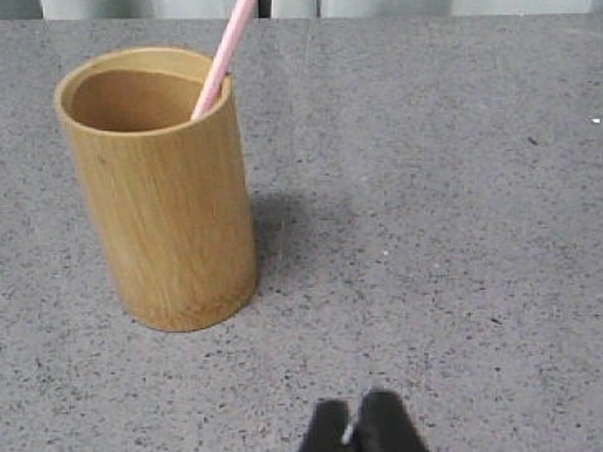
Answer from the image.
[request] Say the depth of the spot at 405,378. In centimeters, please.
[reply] About 41 cm
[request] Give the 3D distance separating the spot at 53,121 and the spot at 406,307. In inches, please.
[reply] About 12 in
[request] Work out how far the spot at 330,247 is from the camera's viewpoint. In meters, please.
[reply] About 0.49 m
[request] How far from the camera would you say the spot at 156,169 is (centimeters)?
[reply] About 37 cm
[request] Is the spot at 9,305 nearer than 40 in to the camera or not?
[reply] Yes
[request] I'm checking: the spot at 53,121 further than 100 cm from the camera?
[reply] No
